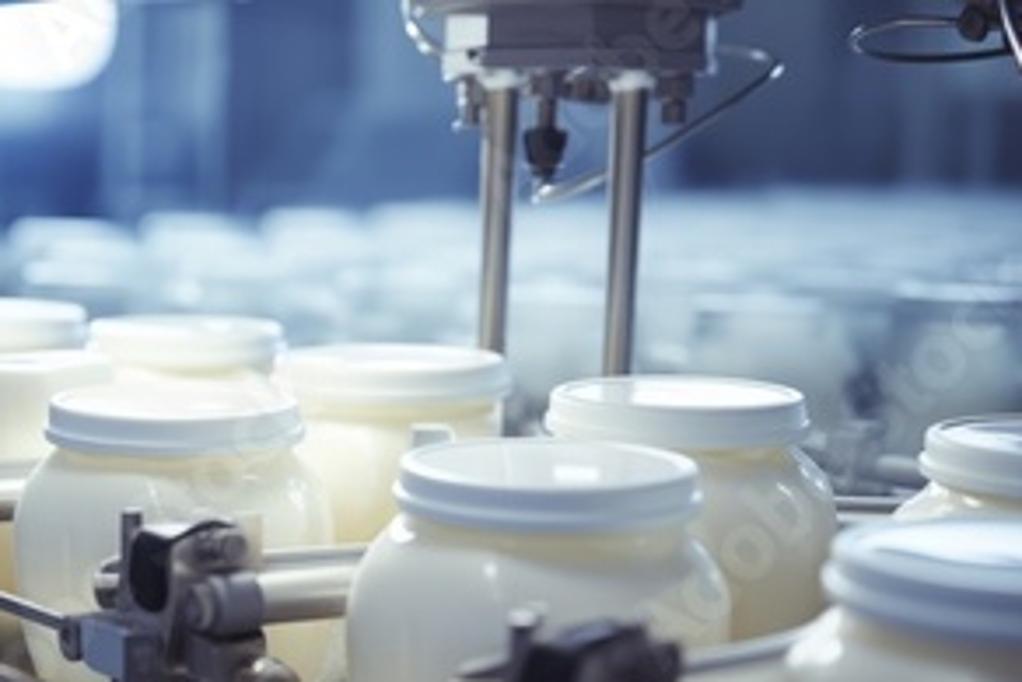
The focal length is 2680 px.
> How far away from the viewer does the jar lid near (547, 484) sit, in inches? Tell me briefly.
32.1 inches or so.
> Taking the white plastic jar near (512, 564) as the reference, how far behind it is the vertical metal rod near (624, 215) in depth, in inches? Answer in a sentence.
That's about 12.7 inches.
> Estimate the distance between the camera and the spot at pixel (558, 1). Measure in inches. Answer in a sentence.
Its depth is about 40.4 inches.
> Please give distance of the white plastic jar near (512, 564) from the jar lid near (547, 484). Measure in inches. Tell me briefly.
About 1.2 inches, straight-line.
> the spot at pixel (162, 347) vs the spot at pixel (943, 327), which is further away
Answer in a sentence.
That's the spot at pixel (943, 327).
